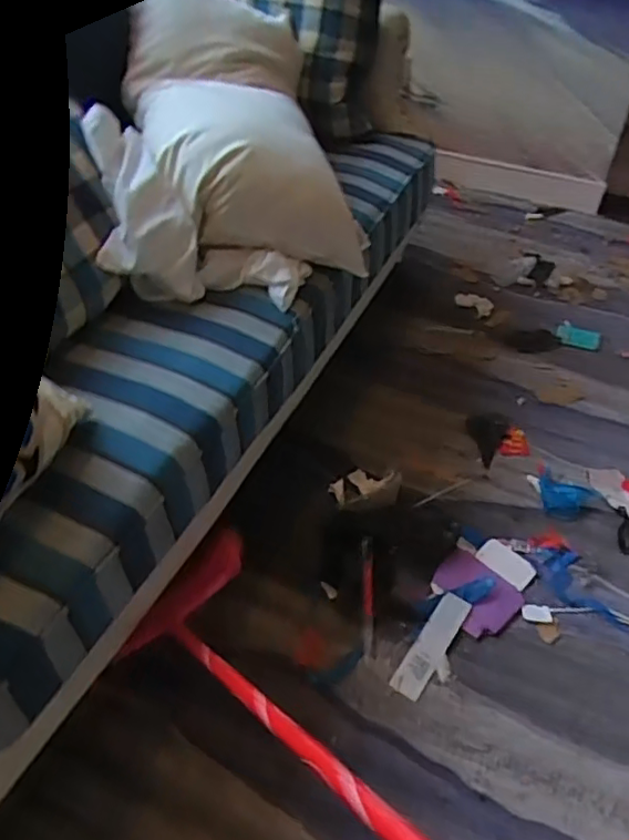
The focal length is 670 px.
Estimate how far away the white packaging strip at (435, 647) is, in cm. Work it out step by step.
Edge pixels: (463, 600), (402, 696)
Real span ≈ 18.3 cm
Span in pixels = √((463 - 402)² + (696 - 600)²) = 114 px
Depth = focal length × real span / span in pixels = 670 × 18.3 / 114 = 107.6 cm
